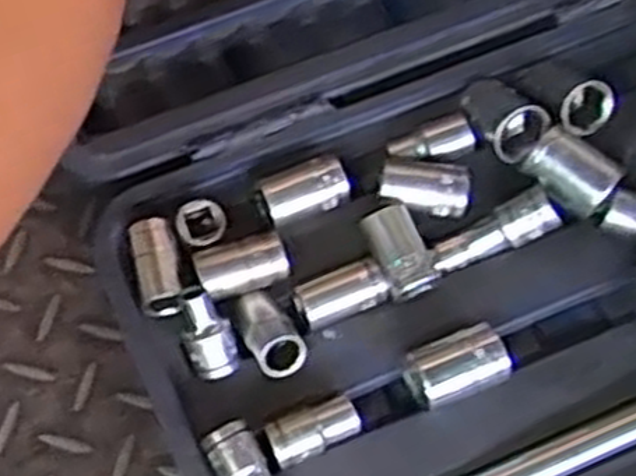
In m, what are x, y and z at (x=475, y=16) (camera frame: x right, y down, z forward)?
(0.074, -0.105, 0.499)

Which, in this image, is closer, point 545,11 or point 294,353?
point 294,353

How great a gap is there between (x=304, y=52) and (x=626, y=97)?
15.1 centimetres

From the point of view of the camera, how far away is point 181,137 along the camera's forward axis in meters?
0.469

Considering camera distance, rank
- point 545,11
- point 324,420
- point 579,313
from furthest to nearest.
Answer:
point 545,11 → point 579,313 → point 324,420

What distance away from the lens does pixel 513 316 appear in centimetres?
45.0

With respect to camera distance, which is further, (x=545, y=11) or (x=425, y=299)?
(x=545, y=11)

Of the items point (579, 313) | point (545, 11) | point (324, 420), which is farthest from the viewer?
point (545, 11)

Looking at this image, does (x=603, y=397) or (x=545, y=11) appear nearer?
(x=603, y=397)

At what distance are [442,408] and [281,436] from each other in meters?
0.068

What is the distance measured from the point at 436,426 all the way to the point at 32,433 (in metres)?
0.178

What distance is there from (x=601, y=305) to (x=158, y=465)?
0.676 feet

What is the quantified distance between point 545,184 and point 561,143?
1.9 cm

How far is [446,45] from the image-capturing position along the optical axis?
50.1 cm

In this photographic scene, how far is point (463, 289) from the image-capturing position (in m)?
0.452

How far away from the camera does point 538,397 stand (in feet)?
1.413

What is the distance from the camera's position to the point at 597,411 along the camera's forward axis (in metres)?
0.430

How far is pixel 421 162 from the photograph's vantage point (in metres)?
0.463

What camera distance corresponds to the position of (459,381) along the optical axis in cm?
42.6

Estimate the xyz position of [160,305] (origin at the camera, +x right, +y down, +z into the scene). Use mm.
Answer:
(-68, 29, 438)

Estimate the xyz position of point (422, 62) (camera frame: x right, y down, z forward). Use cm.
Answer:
(5.0, -8.5, 50.7)

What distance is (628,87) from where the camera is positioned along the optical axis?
0.489 metres

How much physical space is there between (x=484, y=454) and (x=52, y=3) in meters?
0.250
